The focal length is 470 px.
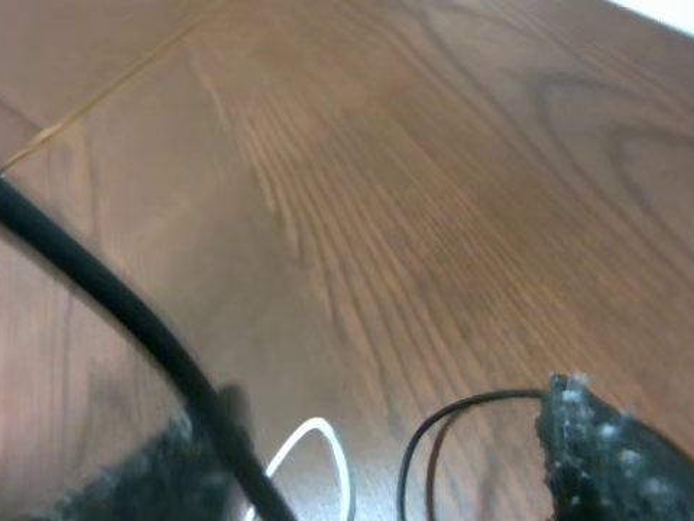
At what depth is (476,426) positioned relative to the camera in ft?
0.907

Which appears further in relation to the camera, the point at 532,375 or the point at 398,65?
the point at 398,65

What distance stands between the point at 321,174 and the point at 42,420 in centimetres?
34.4

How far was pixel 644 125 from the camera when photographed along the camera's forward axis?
31.9 cm

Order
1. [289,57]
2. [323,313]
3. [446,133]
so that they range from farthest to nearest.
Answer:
[289,57]
[446,133]
[323,313]

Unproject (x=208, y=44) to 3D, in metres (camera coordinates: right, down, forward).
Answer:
(-0.196, -0.310, 0.684)

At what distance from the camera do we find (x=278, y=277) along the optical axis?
0.406 m

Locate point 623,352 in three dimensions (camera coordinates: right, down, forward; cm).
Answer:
(16.0, 5.3, 25.8)

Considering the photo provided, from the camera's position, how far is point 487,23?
1.461 feet

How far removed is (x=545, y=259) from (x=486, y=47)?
23.6 cm

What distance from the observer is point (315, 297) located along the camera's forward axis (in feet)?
1.237

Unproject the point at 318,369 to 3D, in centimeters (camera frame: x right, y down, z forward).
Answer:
(-2.0, 7.9, 34.5)

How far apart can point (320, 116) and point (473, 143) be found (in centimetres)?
17.8

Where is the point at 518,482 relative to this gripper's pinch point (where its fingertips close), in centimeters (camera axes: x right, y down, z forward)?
(8.8, 8.9, 15.7)

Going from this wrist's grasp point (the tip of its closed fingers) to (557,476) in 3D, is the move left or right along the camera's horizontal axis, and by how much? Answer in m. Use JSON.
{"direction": "right", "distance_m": 0.027}

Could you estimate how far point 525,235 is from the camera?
12.64 inches

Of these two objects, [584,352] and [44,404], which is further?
[44,404]

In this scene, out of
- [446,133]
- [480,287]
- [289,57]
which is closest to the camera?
[480,287]

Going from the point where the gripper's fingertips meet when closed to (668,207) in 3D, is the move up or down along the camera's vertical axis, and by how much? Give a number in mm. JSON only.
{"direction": "up", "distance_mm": 68}

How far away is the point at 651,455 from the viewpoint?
0.064 metres

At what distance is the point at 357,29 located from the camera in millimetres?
538

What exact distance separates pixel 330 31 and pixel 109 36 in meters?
0.359

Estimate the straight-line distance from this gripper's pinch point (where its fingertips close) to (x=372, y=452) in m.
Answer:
0.222

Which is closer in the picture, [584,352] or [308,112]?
[584,352]

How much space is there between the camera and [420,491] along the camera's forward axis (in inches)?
10.77

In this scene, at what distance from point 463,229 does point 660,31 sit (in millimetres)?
227

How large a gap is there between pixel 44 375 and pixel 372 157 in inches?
15.21
